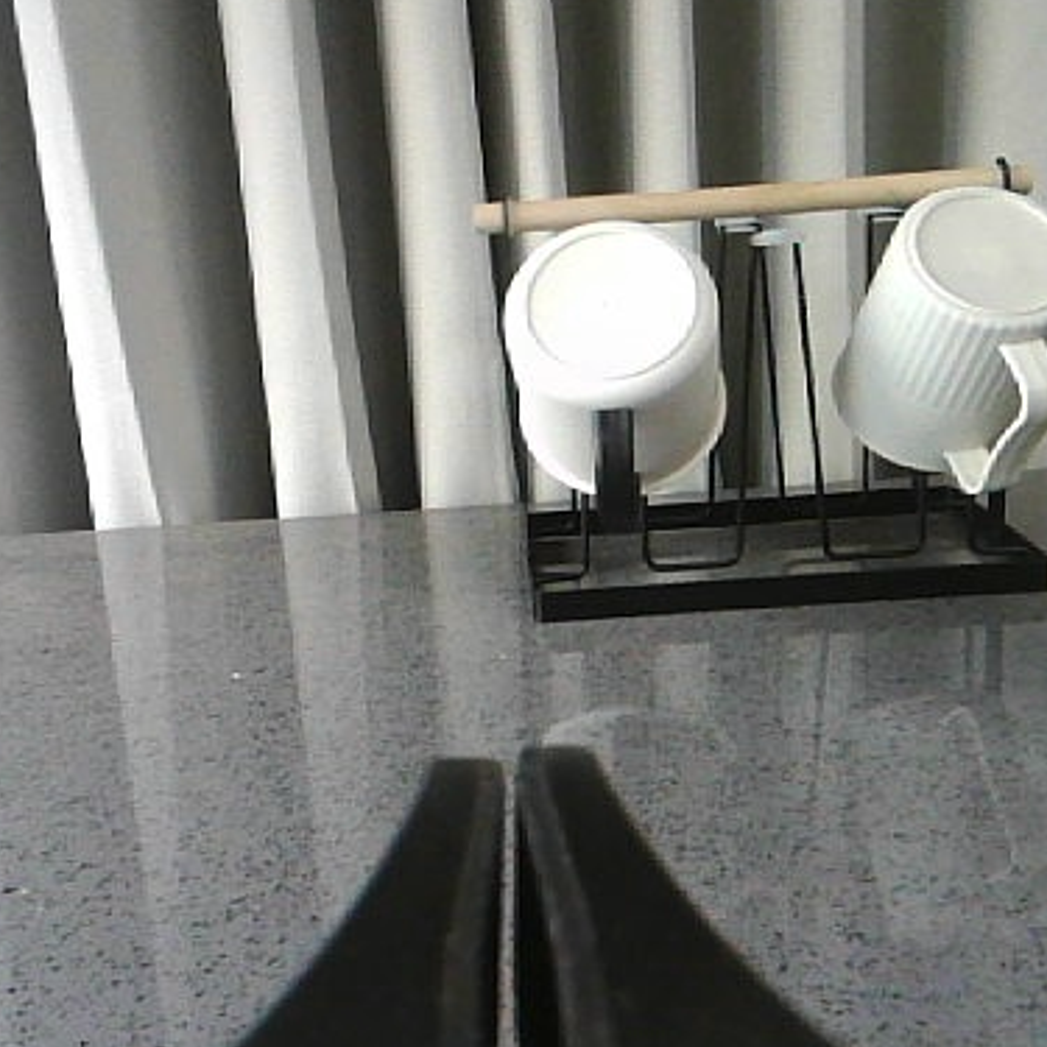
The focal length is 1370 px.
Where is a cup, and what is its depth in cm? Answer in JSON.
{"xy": [947, 381], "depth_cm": 54.9}
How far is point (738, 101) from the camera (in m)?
0.75
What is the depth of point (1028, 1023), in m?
0.33
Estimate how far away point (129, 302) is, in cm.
75.3
